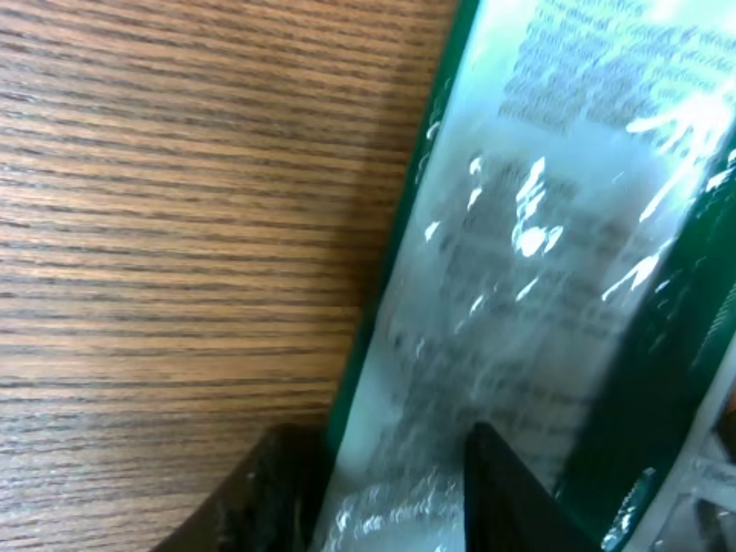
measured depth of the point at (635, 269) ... 10.4 centimeters
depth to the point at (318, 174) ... 9.1 centimeters
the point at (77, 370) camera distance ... 8.7 centimeters
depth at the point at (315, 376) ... 9.9 centimeters
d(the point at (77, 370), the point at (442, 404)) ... 6.8 centimeters
